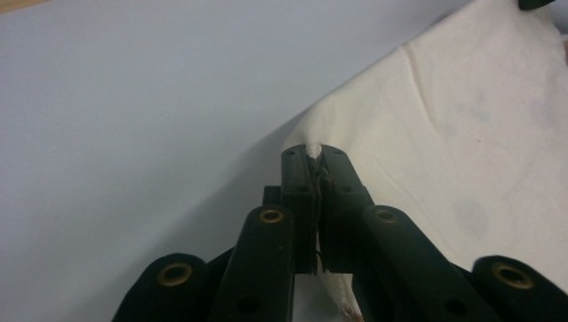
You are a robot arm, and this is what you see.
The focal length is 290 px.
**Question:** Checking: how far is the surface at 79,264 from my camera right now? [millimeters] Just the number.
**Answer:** 114

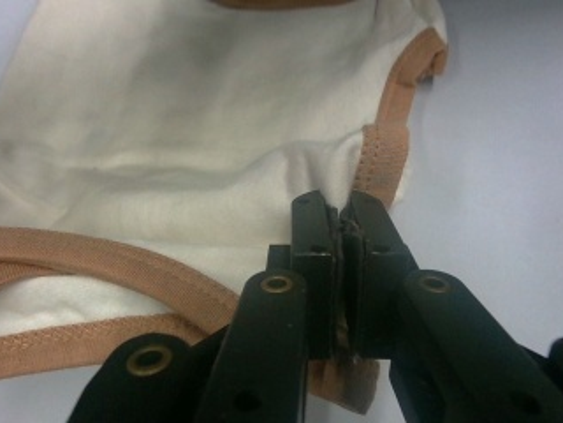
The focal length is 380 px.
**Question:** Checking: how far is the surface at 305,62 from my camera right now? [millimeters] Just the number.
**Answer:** 182

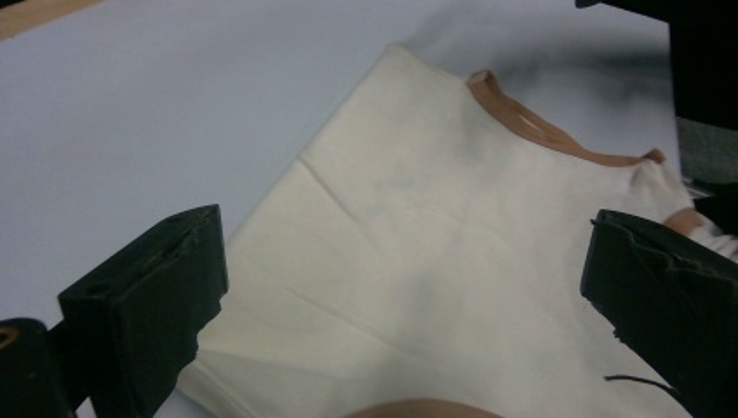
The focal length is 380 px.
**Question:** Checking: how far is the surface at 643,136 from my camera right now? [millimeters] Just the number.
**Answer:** 287

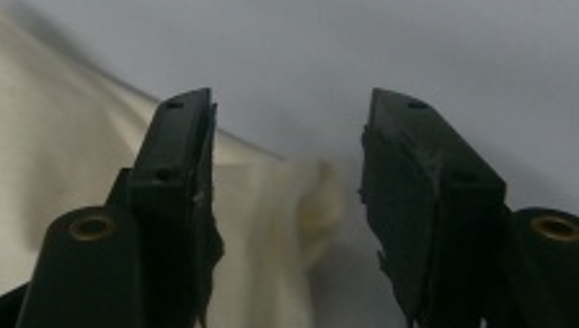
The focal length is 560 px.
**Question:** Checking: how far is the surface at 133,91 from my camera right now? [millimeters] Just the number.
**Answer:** 155

